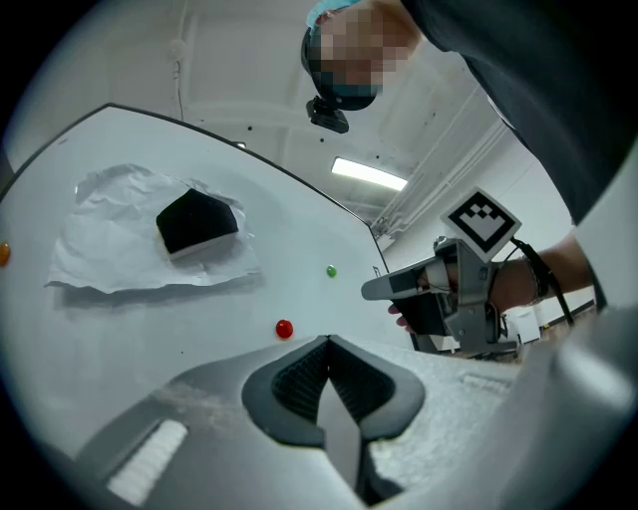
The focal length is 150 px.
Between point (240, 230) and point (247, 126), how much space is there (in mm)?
2431

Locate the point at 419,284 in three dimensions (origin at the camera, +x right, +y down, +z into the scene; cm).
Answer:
(10.2, 2.8, 14.1)

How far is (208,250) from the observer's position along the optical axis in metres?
0.19

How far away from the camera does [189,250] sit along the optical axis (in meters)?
0.16

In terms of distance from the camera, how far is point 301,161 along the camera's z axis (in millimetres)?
2243

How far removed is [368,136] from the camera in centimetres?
201.7

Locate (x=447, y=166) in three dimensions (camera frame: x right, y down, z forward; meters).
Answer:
(2.385, -1.744, 2.124)

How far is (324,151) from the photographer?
2.17 m

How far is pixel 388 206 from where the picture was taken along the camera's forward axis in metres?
2.69

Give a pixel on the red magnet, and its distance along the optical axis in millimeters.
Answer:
[284,328], 216 millimeters

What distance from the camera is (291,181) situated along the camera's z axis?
1.549 feet

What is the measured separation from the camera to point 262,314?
210 millimetres

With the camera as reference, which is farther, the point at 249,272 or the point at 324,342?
the point at 249,272

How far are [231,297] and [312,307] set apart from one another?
15.0 cm

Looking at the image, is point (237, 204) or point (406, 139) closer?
point (237, 204)

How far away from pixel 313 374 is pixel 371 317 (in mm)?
379

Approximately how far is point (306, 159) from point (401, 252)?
2.96 m

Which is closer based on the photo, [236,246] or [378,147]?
[236,246]
